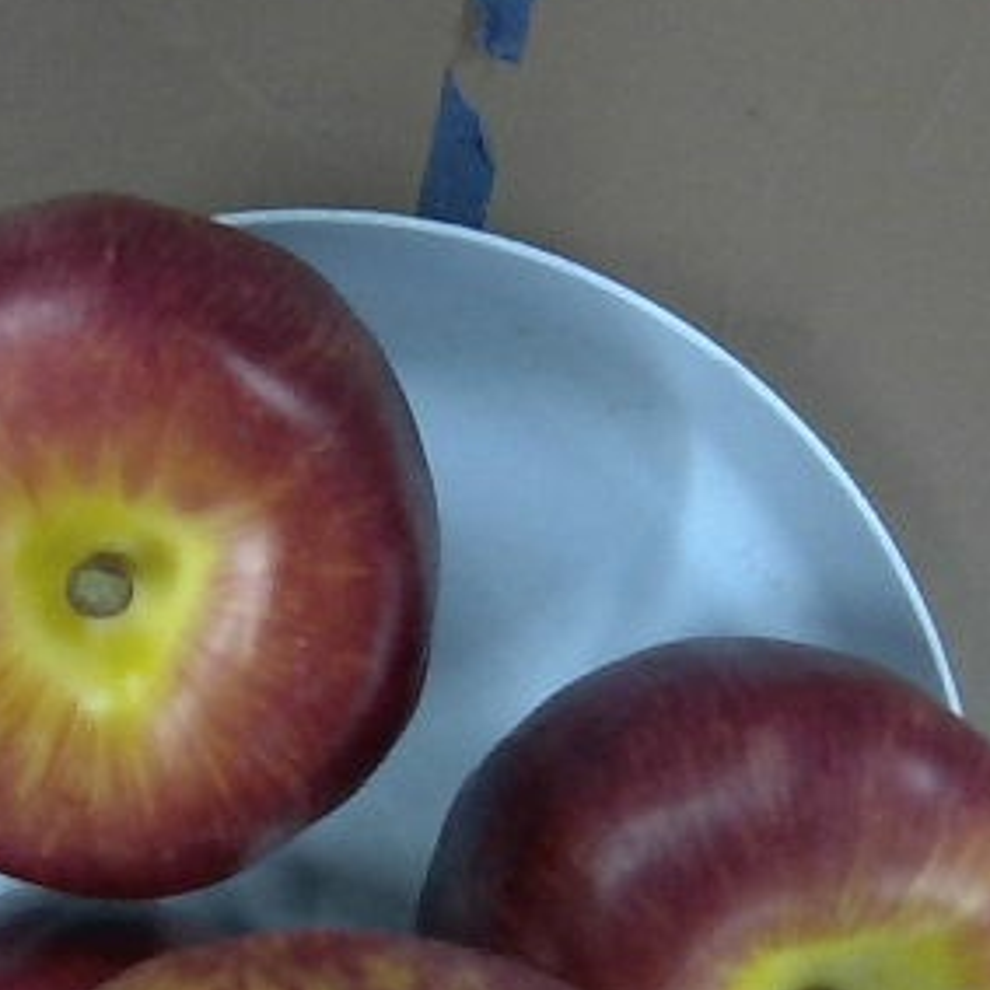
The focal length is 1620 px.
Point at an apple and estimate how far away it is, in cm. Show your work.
Position in the image: (117, 564)
Opposite edges: (117, 197), (117, 897)
Span in the image = 897 - 197 = 700 px
Physical span ~ 7.4 cm
Distance = focal length * physical span / span in the image = 1620 * 7.4 / 700 = 17.1 cm
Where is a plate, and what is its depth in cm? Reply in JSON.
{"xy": [638, 498], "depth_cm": 22.4}
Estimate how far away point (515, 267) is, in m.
0.205
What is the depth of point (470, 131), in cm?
22.5
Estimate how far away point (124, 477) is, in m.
0.159
